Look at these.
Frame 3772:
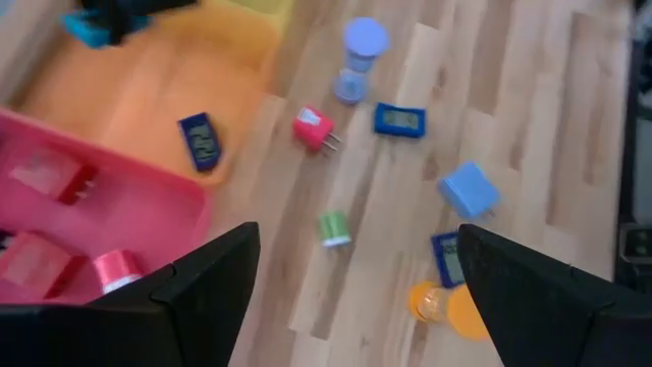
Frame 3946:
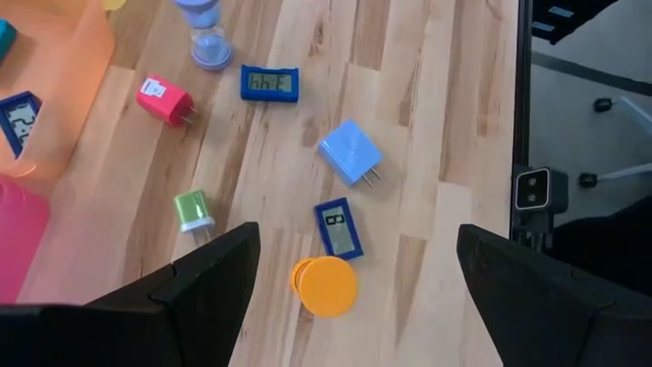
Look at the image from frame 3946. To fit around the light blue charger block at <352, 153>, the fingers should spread 49 mm.
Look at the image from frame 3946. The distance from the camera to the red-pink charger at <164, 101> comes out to 315 mm.
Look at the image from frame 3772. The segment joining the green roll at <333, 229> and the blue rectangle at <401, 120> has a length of 161 mm.
